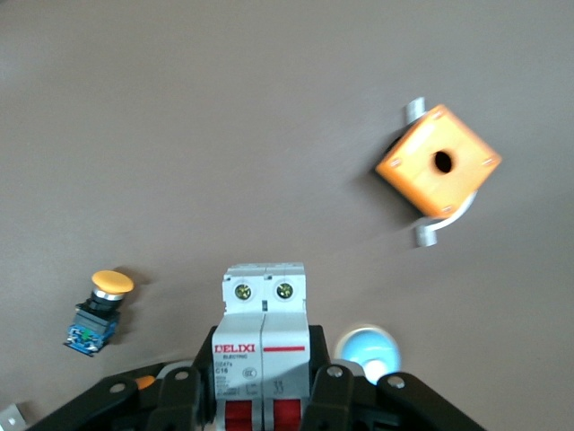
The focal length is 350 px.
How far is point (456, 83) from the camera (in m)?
0.376
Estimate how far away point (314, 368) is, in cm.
12.5
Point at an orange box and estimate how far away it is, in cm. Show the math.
Position in the image: (439, 163)
Edge pixels: (408, 197), (470, 129)
Size in pixels = √((470 − 408)² + (197 − 129)²) = 92 px
Actual size ≈ 8.2 cm
Depth = focal length × actual size ÷ size in pixels = 350 × 8.2 ÷ 92 = 31.2 cm
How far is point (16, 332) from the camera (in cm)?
36.6
